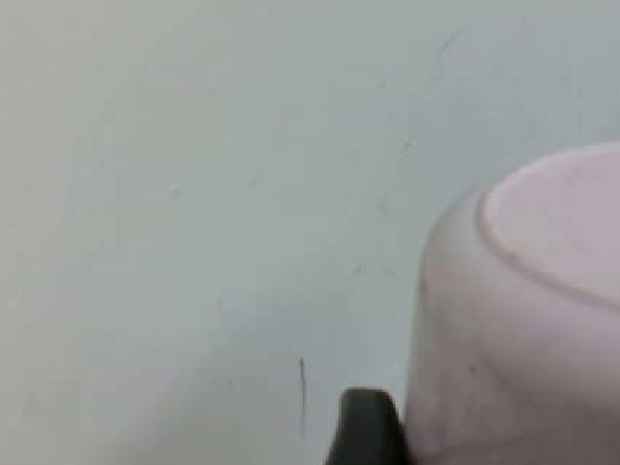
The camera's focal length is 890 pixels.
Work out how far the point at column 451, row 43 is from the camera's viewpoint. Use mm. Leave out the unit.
321

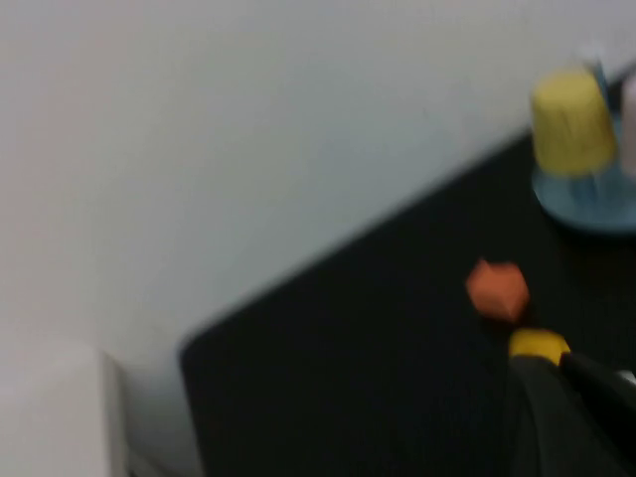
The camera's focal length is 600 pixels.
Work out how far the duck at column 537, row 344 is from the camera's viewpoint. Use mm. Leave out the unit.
510

